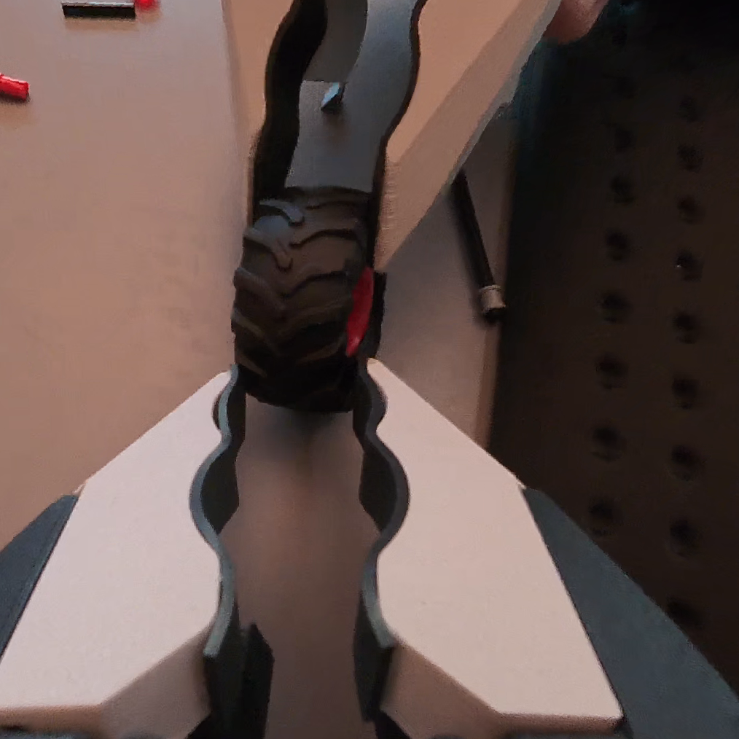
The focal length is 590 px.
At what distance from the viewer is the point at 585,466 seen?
0.17 meters

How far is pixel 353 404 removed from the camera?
0.444ft

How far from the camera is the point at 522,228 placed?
0.687ft

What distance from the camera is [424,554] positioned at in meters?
0.08

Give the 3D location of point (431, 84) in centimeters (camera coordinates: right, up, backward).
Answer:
(1.1, 5.6, -12.7)

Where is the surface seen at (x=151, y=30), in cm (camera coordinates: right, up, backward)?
(-7.8, 11.6, -21.1)

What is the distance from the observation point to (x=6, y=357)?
0.16 metres

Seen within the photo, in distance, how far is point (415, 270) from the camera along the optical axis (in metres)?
0.20

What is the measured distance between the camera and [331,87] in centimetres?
21.5

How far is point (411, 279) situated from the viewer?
200 millimetres

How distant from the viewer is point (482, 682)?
2.51 inches

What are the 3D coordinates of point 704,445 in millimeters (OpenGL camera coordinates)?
(94, -24, -179)
